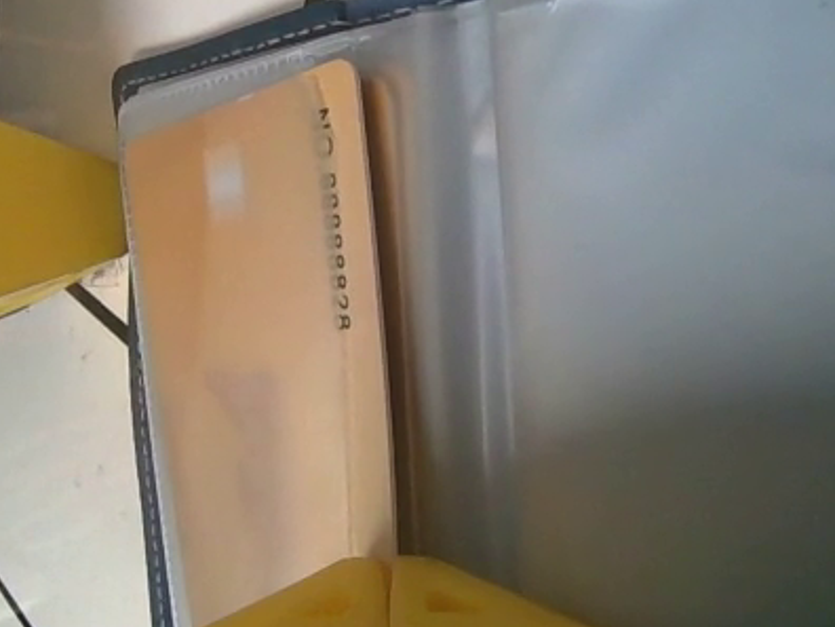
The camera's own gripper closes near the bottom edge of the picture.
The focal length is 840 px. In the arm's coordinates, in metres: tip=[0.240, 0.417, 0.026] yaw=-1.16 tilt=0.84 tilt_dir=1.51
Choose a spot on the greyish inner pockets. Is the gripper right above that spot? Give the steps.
Greyish inner pockets: at (753, 313)
Where the gripper would land: (461, 571)
Offset right in the picture ≈ 0.035 m
Offset up in the picture ≈ 0.035 m
Picture right, in the arm's axes = (cos(yaw), sin(yaw)) = (cos(-1.16), sin(-1.16)) = (0.399, -0.917)
Picture up, in the arm's axes = (-sin(yaw), cos(yaw)) = (0.917, 0.399)
Move = offset right · picture right + offset up · picture up = 0.035 · (0.399, -0.917) + 0.035 · (0.917, 0.399) = (0.046, -0.018) m
Target = tip + move = (0.240, 0.417) + (0.046, -0.018) = (0.286, 0.399) m
Distance to move = √(0.046² + (-0.018)²) = 0.049 m
Lined up (within 0.02 m)? 0.049 ≥ 0.02, so no
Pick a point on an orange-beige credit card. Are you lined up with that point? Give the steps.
Orange-beige credit card: at (256, 376)
Where the gripper would land: (461, 571)
Offset right in the picture ≈ -0.026 m
Offset up in the picture ≈ 0.022 m
Picture right, in the arm's axes = (cos(yaw), sin(yaw)) = (cos(-1.16), sin(-1.16)) = (0.399, -0.917)
Picture up, in the arm's axes = (-sin(yaw), cos(yaw)) = (0.917, 0.399)
Move = offset right · picture right + offset up · picture up = -0.026 · (0.399, -0.917) + 0.022 · (0.917, 0.399) = (0.010, 0.033) m
Target = tip + move = (0.240, 0.417) + (0.010, 0.033) = (0.250, 0.450) m
Distance to move = √(0.010² + 0.033²) = 0.034 m
Lined up (within 0.02 m)? 0.034 ≥ 0.02, so no
